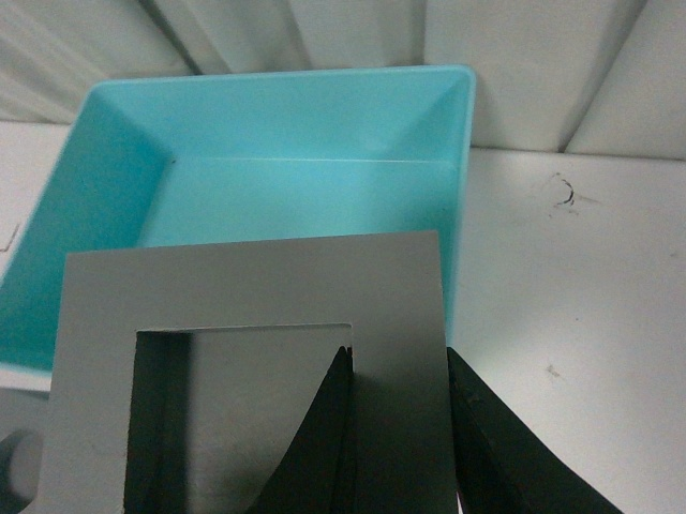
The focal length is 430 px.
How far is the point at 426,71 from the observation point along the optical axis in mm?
279

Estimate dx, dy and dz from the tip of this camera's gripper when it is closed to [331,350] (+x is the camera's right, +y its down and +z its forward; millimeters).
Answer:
(-11, -1, 4)

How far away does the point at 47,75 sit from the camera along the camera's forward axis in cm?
40.4

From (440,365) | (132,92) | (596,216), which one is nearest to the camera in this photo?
(440,365)

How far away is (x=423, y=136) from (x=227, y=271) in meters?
0.28

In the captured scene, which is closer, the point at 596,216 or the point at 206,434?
the point at 206,434

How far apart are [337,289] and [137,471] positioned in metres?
0.06

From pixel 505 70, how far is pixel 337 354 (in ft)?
0.83

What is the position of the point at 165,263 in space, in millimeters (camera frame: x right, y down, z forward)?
(-42, 0, 100)

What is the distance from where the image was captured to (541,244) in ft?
1.07

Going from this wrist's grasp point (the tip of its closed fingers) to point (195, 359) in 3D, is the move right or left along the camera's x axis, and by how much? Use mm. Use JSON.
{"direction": "left", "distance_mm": 45}

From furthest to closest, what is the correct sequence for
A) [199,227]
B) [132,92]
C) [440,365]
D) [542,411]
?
[199,227] > [132,92] > [542,411] > [440,365]

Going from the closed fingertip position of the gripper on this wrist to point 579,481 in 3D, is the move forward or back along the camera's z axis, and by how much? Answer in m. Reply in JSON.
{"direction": "back", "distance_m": 0.039}

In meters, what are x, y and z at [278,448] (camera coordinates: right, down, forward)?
(-0.016, 0.044, 0.101)

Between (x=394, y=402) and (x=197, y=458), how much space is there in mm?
52

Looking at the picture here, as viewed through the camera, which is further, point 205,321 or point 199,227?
point 199,227

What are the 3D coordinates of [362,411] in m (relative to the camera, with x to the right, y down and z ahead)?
(0.004, 0.030, 0.086)

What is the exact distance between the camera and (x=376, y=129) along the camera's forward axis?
344 mm

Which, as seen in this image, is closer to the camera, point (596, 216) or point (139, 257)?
point (139, 257)

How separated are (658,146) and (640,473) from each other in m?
0.23

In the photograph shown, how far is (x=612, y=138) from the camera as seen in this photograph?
0.31 metres

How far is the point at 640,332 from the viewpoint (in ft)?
0.95

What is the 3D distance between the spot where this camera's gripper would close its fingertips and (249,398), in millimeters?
33

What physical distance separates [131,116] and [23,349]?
0.22 meters

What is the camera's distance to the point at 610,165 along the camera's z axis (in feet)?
1.10

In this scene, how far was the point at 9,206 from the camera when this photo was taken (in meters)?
0.48

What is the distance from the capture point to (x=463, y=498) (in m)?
0.08
